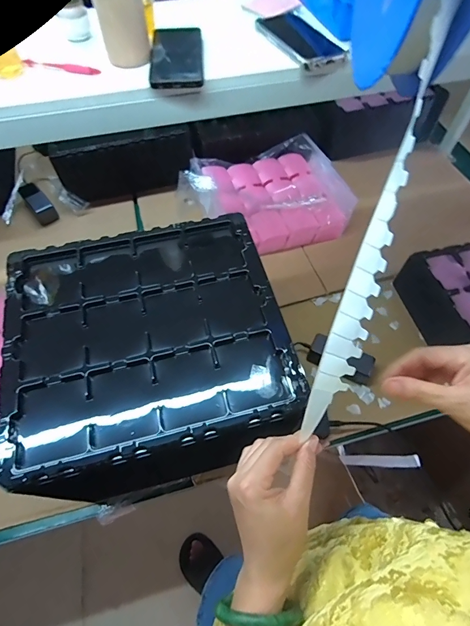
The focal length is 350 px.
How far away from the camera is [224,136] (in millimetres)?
1031

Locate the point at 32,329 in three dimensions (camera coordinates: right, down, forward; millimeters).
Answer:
(-278, 23, 483)

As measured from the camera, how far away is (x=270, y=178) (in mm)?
1019

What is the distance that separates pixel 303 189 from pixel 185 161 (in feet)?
1.164

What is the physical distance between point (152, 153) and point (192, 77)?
1.832ft

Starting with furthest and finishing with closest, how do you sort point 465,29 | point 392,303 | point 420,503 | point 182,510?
point 182,510 > point 420,503 > point 392,303 > point 465,29

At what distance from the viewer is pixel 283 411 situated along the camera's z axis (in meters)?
0.429

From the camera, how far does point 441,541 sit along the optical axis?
0.275m

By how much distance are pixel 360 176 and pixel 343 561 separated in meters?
1.096

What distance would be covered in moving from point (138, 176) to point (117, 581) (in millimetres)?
1421

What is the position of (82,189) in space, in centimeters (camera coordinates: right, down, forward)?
(-44.2, -35.8, 102.2)

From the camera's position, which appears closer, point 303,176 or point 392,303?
point 392,303

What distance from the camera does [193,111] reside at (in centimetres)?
54.1

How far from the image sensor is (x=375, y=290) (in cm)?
27.1

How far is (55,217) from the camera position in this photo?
1002 millimetres

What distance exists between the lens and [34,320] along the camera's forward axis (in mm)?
489

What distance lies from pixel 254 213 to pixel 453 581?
0.818 m

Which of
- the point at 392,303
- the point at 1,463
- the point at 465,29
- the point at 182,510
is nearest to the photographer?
the point at 465,29

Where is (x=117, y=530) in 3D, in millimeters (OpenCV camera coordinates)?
(-463, 858, 1386)

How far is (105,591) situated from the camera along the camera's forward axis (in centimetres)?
123.6

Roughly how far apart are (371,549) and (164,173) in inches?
40.31

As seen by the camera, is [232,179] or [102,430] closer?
[102,430]

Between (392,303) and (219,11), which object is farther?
(392,303)
